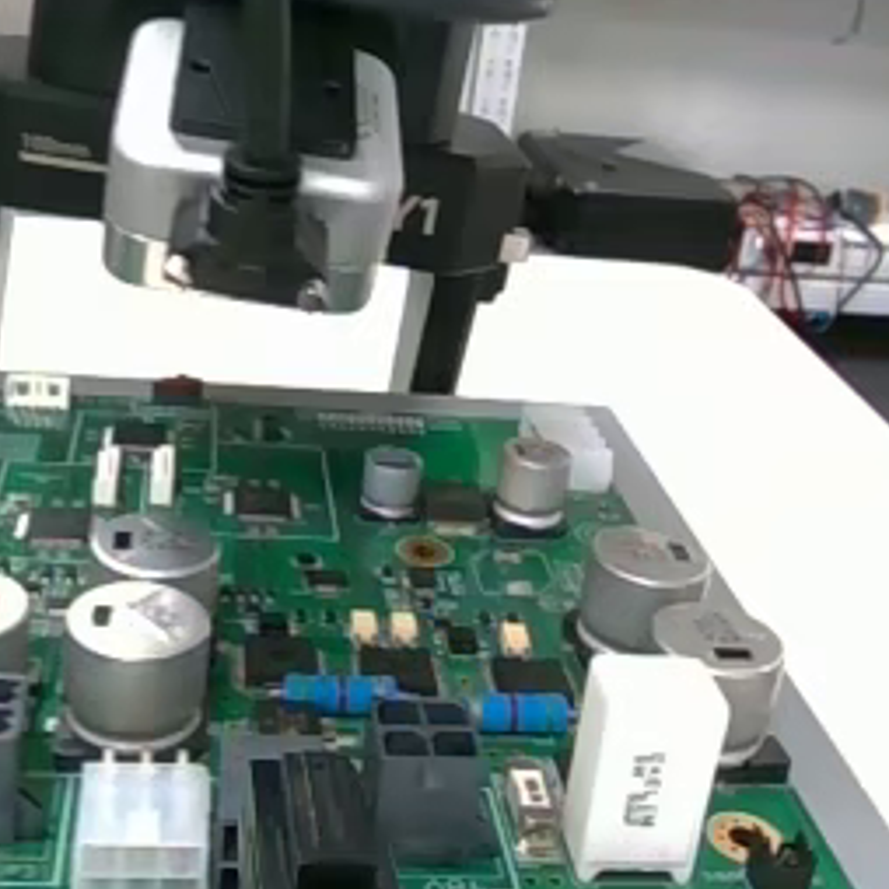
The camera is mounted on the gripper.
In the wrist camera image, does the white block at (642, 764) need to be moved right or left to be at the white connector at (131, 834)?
Left.
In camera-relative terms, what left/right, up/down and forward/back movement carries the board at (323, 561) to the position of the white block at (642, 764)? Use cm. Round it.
Right 4 cm, down 1 cm, back 7 cm.
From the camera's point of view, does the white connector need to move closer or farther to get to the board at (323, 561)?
Farther.
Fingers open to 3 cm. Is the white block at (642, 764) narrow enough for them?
Yes.
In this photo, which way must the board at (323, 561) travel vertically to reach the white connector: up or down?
Down.
